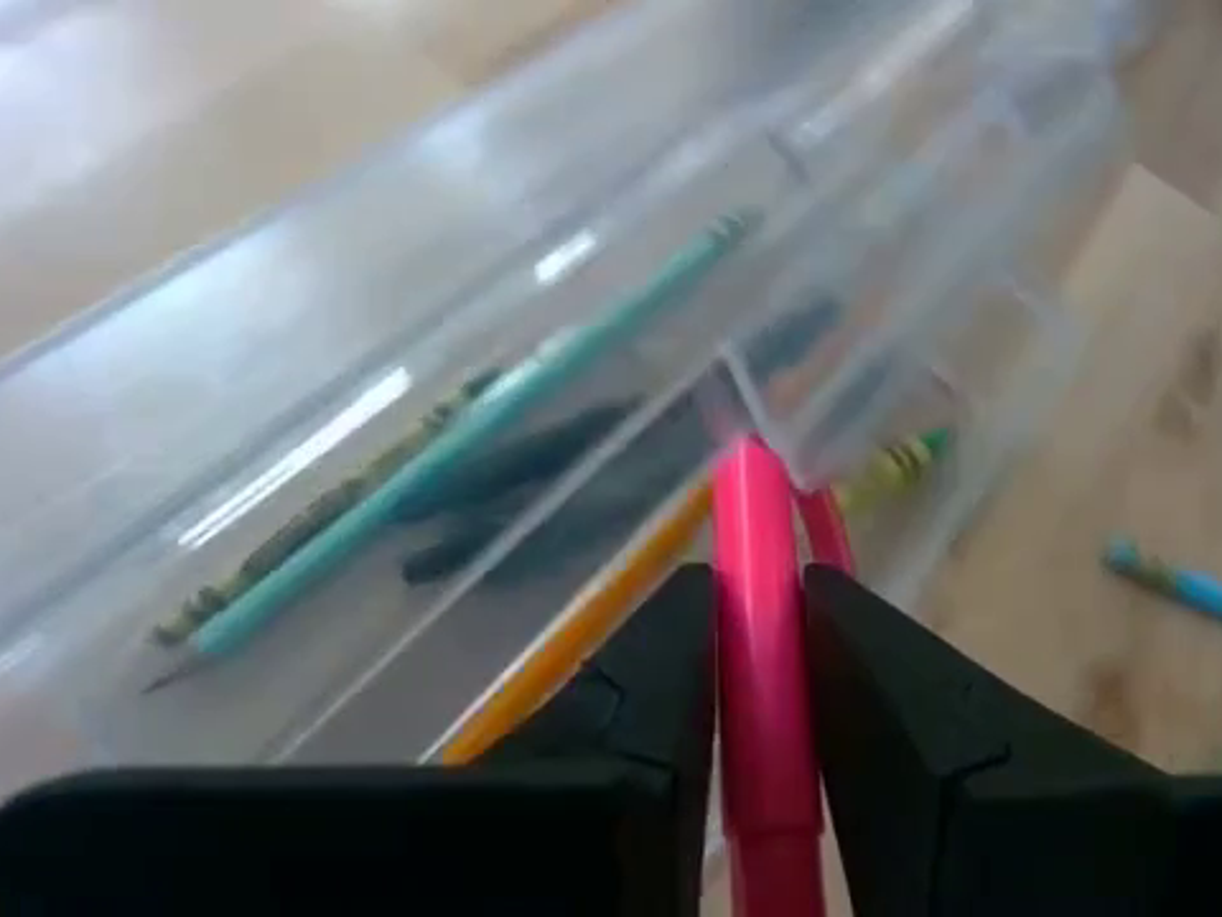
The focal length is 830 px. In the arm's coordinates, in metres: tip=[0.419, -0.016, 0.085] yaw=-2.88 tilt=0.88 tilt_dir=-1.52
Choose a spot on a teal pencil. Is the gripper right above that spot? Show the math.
Teal pencil: pixel (548, 370)
Where the gripper would land: (769, 609)
Error right in the picture ≈ -0.030 m
Error up in the picture ≈ 0.087 m
Picture right, in the arm's axes = (cos(yaw), sin(yaw)) = (cos(-2.88), sin(-2.88)) = (-0.966, -0.259)
Picture up, in the arm's axes = (-sin(yaw), cos(yaw)) = (0.259, -0.966)
Move = error right × picture right + error up × picture up = -0.030 × (-0.966, -0.259) + 0.087 × (0.259, -0.966) = (0.052, -0.076) m
Target = tip + move = (0.419, -0.016) + (0.052, -0.076) = (0.471, -0.092) m
Distance to move = √(0.052² + (-0.076)²) = 0.092 m
Lined up (within 0.02 m)? 0.092 ≥ 0.02, so no
